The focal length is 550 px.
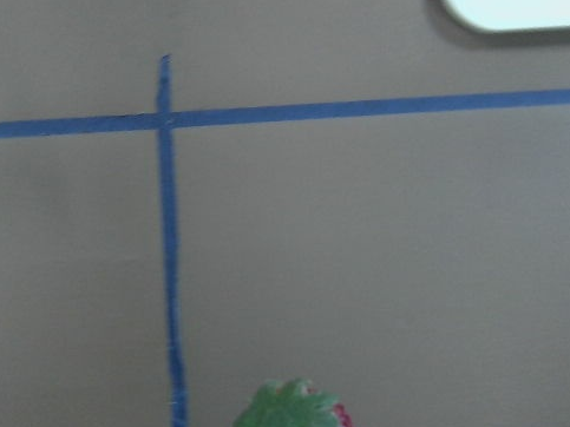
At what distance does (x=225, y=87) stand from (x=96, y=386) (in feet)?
0.677

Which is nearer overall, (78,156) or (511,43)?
(78,156)

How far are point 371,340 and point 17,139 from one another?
260 millimetres

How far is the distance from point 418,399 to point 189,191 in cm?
20.2

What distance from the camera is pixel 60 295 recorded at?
1.113ft

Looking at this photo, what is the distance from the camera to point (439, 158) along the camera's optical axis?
0.369m

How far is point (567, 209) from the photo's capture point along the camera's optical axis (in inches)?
14.94

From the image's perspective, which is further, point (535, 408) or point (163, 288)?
point (535, 408)

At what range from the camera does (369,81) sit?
0.363 metres

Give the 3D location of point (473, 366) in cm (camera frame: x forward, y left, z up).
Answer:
(37.2, -12.4, -10.1)

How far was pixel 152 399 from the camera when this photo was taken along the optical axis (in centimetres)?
34.6

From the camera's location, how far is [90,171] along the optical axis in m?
0.341

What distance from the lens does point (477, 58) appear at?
371 millimetres

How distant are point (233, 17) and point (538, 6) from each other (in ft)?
0.676

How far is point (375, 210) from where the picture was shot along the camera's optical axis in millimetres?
364

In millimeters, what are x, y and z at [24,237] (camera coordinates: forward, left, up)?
(336, 163, -15)

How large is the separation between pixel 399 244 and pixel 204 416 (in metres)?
0.167

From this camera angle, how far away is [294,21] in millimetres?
357

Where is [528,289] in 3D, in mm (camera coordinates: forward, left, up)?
(376, -162, -51)

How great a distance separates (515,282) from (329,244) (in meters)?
0.128

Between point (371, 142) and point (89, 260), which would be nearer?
point (89, 260)
